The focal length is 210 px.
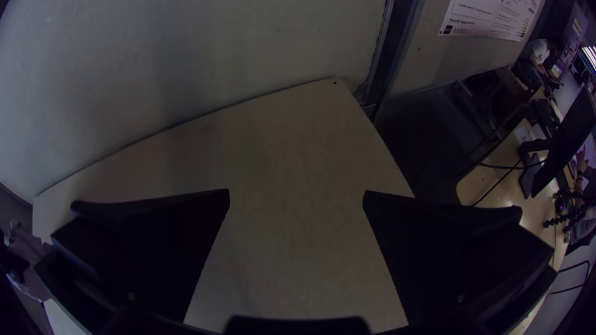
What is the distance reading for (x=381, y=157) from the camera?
1.200 ft

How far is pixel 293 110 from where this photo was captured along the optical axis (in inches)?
16.65

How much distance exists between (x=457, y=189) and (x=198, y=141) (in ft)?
2.071

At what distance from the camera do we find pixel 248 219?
1.037ft

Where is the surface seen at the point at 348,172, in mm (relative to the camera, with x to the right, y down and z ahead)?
(88, 53, 353)

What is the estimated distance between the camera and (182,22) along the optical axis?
26.2 centimetres

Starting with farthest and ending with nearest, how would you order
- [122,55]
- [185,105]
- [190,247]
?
[185,105] → [122,55] → [190,247]

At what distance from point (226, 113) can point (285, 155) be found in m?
0.158

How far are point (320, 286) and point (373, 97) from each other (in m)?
0.540

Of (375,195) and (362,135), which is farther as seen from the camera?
(362,135)

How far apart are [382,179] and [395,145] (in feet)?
3.775

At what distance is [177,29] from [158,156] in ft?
0.834

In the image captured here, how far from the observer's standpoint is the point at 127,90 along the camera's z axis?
1.000 ft

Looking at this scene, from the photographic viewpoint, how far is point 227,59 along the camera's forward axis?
354mm

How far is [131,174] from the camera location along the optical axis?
352 mm

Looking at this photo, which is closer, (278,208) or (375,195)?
(375,195)

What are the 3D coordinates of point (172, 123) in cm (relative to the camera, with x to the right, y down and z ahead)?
(-27.7, -4.0, 42.0)

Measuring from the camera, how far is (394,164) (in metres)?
0.358

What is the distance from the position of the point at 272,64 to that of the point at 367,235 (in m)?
0.355

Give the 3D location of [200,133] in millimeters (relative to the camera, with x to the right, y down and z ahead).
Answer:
(-195, -16, 400)

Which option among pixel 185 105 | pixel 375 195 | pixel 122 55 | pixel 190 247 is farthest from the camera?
pixel 185 105

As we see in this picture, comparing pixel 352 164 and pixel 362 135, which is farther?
pixel 362 135

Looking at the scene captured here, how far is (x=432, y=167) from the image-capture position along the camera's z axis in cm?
126.8
